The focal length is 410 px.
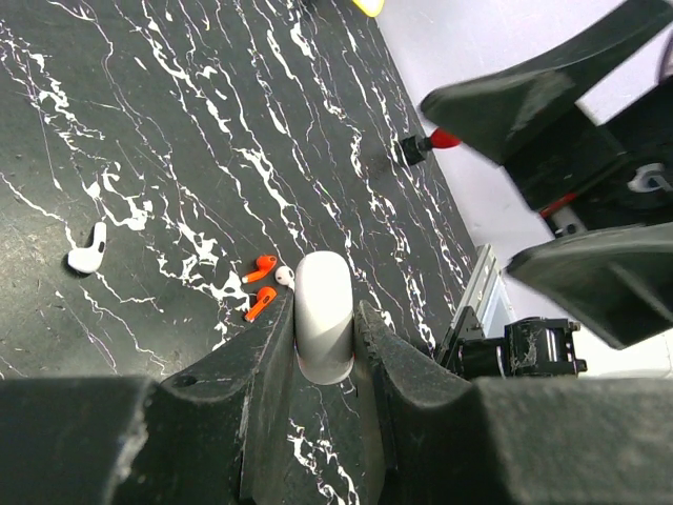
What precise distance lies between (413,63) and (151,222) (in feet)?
1.829

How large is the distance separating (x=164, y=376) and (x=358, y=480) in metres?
0.211

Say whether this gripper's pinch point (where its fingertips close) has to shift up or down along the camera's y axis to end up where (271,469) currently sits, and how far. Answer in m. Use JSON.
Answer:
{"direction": "down", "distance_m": 0.031}

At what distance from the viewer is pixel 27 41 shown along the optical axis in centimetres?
23.7

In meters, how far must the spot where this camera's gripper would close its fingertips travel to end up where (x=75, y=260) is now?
0.156

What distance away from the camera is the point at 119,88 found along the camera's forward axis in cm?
27.5

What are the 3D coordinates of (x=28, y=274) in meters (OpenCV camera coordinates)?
(-0.155, 0.010, 0.211)

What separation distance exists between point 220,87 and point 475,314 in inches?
19.96

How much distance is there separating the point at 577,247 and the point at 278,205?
0.881 ft

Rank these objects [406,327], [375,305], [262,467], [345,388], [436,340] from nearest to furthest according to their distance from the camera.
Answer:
[262,467]
[345,388]
[375,305]
[406,327]
[436,340]

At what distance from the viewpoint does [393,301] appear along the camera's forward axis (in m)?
0.481

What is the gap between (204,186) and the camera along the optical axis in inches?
12.23

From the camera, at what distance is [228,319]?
300 mm

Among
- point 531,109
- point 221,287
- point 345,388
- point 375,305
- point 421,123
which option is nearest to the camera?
point 531,109

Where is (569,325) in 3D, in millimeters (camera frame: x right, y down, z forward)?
(280, 82, 477)

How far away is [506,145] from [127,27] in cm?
27.0

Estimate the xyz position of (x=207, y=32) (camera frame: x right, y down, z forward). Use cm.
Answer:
(-10.4, -19.1, 35.1)

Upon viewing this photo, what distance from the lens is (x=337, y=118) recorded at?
1.573 feet

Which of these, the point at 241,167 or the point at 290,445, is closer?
the point at 290,445

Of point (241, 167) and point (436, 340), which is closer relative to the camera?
point (241, 167)

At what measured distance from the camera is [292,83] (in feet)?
1.404

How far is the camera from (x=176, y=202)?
0.289 metres

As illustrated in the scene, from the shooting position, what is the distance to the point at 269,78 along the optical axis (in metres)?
0.401

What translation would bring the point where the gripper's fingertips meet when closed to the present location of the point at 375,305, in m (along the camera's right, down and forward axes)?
(0.053, 0.036, 0.301)

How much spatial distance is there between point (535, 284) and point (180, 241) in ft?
0.738

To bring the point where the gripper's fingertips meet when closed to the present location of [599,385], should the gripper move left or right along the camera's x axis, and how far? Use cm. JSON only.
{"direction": "right", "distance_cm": 2.4}

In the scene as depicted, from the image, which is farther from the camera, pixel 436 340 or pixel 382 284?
pixel 436 340
